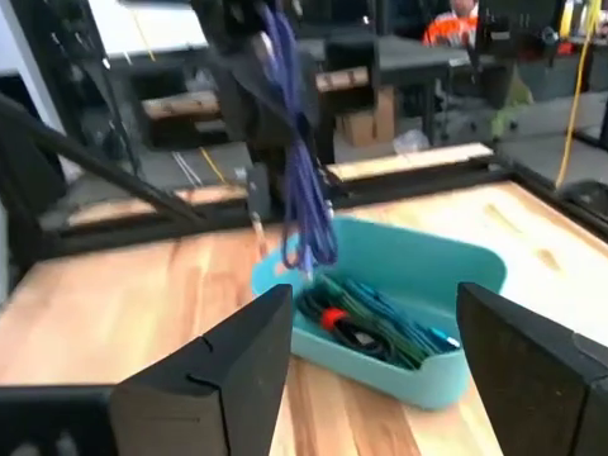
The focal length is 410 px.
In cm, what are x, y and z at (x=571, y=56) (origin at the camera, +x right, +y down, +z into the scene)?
(149.6, -96.0, 214.8)

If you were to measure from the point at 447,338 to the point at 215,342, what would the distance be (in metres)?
0.320

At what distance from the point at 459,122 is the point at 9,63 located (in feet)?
10.436

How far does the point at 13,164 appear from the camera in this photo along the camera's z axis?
0.544 m

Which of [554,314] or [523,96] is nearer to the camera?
[554,314]

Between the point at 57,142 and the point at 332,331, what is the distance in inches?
16.21

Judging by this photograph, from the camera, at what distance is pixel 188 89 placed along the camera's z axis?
27.4 cm

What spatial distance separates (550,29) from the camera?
1.997 meters

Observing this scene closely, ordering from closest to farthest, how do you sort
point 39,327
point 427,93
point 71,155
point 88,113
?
point 39,327 → point 71,155 → point 427,93 → point 88,113

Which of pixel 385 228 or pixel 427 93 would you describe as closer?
pixel 385 228

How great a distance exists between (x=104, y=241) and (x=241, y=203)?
0.641 ft

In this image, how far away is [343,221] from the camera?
42.4 centimetres

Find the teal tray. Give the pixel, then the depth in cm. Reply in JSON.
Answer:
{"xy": [435, 369], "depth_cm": 27.4}

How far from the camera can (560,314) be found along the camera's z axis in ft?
1.246

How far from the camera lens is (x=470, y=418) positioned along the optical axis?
303 mm

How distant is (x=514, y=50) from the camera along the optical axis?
202.0 cm

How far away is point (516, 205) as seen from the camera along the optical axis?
1.878 ft

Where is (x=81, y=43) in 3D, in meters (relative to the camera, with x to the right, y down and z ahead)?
(-1.612, -1.345, 3.131)
